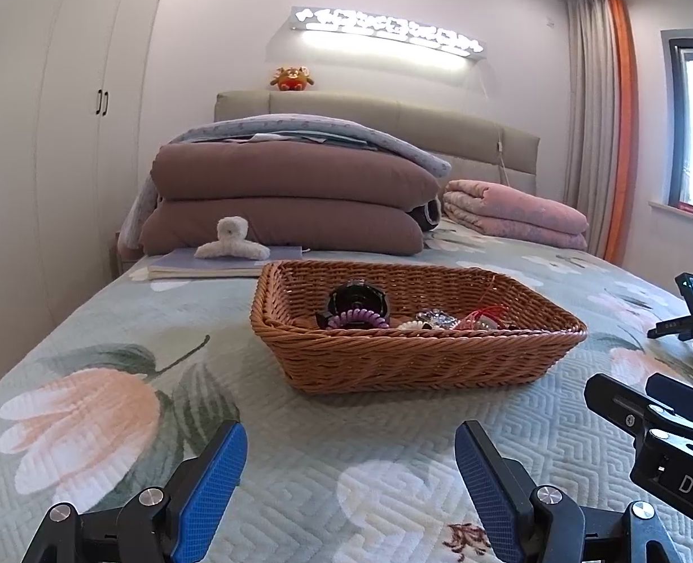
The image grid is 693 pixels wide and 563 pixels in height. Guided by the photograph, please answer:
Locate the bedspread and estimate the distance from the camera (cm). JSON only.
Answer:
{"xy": [303, 545], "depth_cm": 13.2}

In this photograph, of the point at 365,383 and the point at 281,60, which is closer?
the point at 365,383

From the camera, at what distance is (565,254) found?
1.209m

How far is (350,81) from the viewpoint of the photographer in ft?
5.888

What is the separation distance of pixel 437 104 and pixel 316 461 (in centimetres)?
215.7

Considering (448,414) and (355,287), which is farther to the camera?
(355,287)

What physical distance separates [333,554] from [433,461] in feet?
0.299

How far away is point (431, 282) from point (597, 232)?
6.965 ft

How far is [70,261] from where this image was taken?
1.137m

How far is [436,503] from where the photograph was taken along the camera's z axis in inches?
6.32

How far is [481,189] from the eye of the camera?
137.2 centimetres

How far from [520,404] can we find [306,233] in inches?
21.58

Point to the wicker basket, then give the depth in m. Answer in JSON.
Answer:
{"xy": [417, 364], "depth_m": 0.241}

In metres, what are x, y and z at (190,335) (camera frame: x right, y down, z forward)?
(-0.162, 0.052, 0.332)

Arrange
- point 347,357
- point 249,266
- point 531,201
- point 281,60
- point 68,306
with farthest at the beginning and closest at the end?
point 281,60 > point 531,201 > point 68,306 > point 249,266 > point 347,357

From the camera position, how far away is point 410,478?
179 millimetres

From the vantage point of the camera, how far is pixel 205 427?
20.7 centimetres

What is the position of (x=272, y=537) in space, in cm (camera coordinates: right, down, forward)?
(-3.8, 12.4, 13.5)

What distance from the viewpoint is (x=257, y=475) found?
175 millimetres
